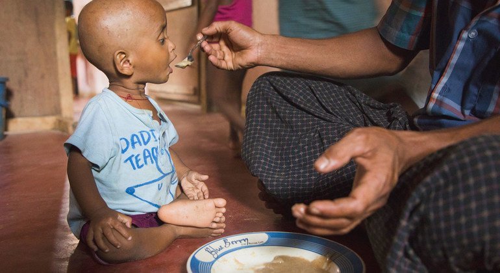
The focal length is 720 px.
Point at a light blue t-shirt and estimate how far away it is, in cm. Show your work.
Position in the image: (125, 156)
Edges: (112, 91), (136, 214)
Size in the image = sqrt((136 - 112)^2 + (214 - 91)^2) = 125 px
True size ≈ 20.7 cm
Distance = focal length * true size / size in the image = 720 * 20.7 / 125 = 119.2 cm
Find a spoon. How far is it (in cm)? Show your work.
Position in the image: (189, 55)
Edges: (180, 67), (206, 35)
Size in the image = sqrt((206 - 180)^2 + (67 - 35)^2) = 41 px
True size ≈ 7.6 cm
Distance = focal length * true size / size in the image = 720 * 7.6 / 41 = 133.5 cm
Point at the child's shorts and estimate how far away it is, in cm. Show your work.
Position in the image: (135, 221)
Edges: (85, 245), (157, 216)
Size in the image = sqrt((157 - 85)^2 + (245 - 216)^2) = 78 px
True size ≈ 13.3 cm
Distance = focal length * true size / size in the image = 720 * 13.3 / 78 = 122.8 cm
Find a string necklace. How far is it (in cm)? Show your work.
Position in the image: (131, 98)
Edges: (118, 95), (147, 99)
Size in the image = sqrt((147 - 118)^2 + (99 - 95)^2) = 29 px
True size ≈ 5.0 cm
Distance = focal length * true size / size in the image = 720 * 5.0 / 29 = 124.1 cm
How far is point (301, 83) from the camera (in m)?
1.284
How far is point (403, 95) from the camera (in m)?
1.652
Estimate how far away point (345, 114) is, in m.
1.259
